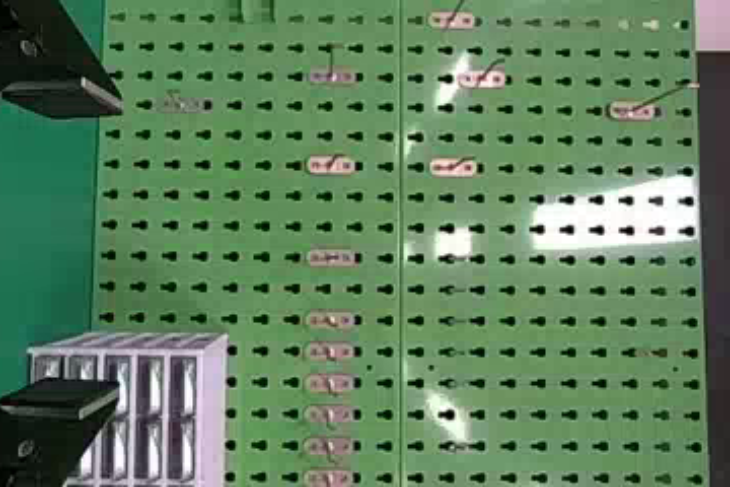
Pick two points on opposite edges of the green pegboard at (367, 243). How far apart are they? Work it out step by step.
True size ≈ 98.7 cm
Opposite edges: (98, 243), (698, 243)
Size in pixels = 698 − 98 = 600 px
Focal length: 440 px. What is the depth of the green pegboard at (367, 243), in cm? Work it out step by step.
Distance from the camera = focal length × true size ÷ size in pixels = 440 × 98.7 ÷ 600 = 72.4 cm
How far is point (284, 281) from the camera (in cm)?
71.0
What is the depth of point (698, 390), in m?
0.706
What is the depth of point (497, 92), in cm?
72.6
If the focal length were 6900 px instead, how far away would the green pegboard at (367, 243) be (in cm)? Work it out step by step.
Distance from the camera = focal length × true size ÷ size in pixels = 6900 × 98.7 ÷ 600 = 1135.0 cm
